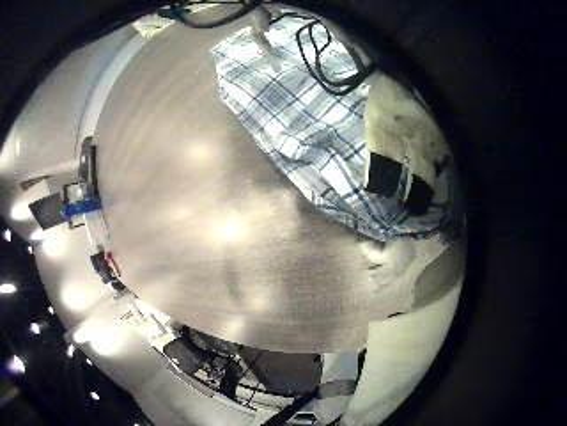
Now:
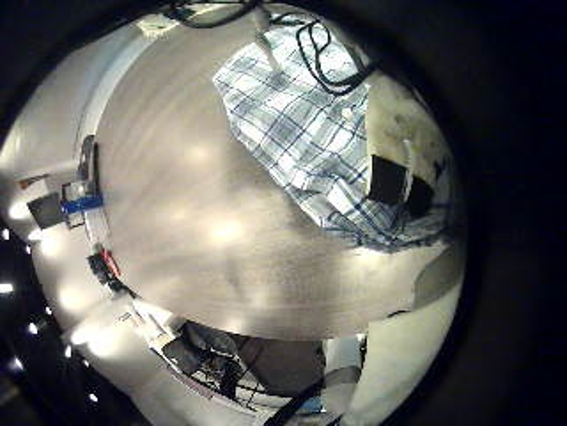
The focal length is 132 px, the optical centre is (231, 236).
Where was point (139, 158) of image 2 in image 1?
[134, 159]
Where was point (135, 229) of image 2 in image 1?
[133, 232]
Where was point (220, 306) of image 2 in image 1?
[218, 310]
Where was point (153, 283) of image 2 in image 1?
[152, 284]
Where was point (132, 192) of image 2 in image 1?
[128, 194]
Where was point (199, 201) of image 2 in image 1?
[193, 205]
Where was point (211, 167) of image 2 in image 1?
[205, 169]
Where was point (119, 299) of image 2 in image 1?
[122, 297]
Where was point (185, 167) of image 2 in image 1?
[178, 169]
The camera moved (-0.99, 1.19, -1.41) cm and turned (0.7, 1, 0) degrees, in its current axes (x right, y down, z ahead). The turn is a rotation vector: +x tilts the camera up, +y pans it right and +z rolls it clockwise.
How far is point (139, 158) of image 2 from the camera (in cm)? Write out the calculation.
Same point in image 1: (134, 159)
Lens distortion: too large to triangulate
Estimated depth ≈ 27.2 cm
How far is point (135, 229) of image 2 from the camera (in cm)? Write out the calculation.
Same point in image 1: (133, 232)
Lens distortion: too large to triangulate
Estimated depth ≈ 37.6 cm
